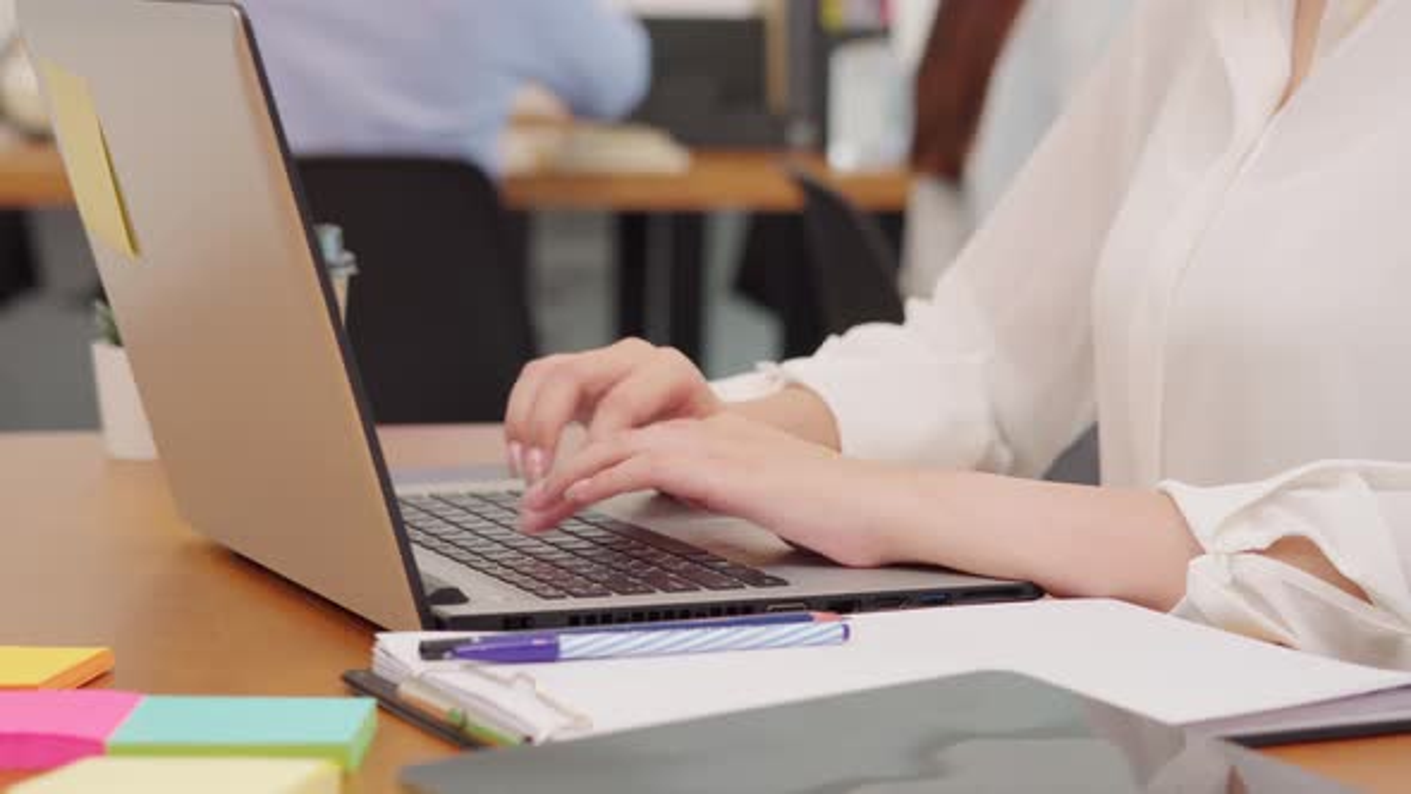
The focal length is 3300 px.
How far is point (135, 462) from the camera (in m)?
1.558
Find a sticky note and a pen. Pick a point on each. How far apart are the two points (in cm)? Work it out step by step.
Sticky note: pixel (249, 728), depth ≈ 101.7 cm
Pen: pixel (630, 627), depth ≈ 109.9 cm
Gap in the image plane ≈ 11.8 cm
Depth gap = 109.9 − 101.7 = 8.2 cm
Distance = √(gap in the image plane² + depth gap²) = √(11.8² + 8.2²) = 14.4 cm
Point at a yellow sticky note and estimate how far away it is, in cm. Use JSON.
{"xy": [89, 159], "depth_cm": 123.3}
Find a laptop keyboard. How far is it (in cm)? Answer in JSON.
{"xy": [567, 553], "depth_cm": 124.6}
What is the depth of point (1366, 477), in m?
1.250
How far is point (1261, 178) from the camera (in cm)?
149.0
